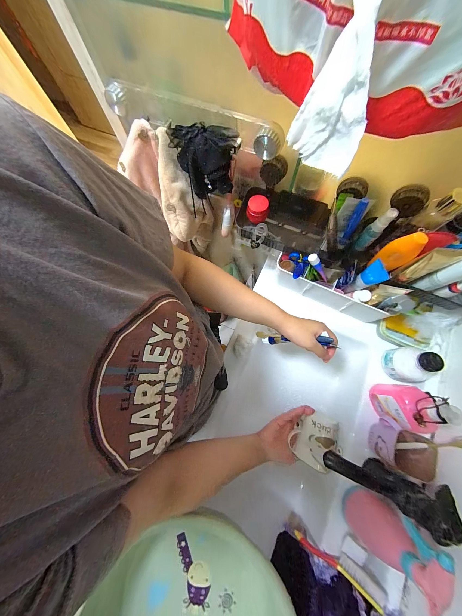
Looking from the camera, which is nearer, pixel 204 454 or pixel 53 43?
pixel 204 454

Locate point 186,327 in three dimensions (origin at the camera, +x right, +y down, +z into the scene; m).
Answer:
(-0.061, 0.027, 0.291)

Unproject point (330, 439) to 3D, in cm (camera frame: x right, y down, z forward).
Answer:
(21.0, 27.7, 44.5)

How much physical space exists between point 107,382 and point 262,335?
0.352 meters

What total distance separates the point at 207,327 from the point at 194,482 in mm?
253

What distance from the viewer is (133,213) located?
237 millimetres

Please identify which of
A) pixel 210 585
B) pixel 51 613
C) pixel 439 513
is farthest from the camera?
pixel 210 585

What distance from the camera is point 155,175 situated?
1.758 ft

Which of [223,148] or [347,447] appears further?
[347,447]

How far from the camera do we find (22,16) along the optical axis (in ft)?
1.364

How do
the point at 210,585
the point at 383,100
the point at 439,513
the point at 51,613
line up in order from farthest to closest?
1. the point at 210,585
2. the point at 439,513
3. the point at 383,100
4. the point at 51,613

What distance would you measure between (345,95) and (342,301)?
15.75 inches

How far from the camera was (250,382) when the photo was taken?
69.0 centimetres

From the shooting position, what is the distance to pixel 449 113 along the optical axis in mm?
218

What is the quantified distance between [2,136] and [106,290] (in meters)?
0.113

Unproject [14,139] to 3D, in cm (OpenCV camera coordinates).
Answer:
(-14.3, -11.2, 13.9)

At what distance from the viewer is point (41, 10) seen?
1.287 ft

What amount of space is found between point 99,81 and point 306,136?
54.1cm

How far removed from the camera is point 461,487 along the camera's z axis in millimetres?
381

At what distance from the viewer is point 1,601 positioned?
0.128 m

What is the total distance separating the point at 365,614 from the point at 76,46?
1.179 m

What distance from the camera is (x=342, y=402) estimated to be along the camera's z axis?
59.5cm
